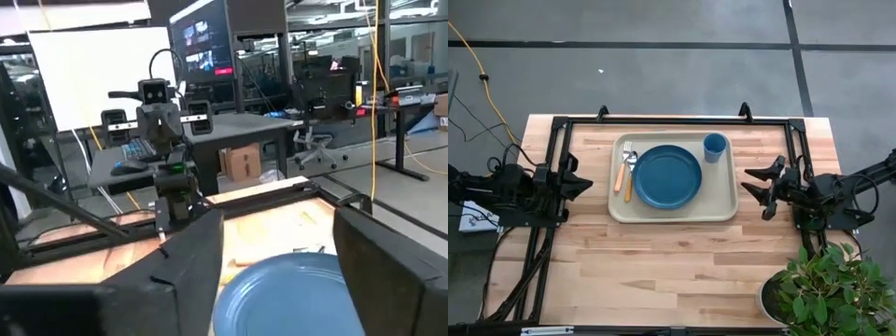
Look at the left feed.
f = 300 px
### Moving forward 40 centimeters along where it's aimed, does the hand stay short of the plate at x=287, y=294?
no

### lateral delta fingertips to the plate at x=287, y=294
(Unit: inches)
right: 1.6 inches

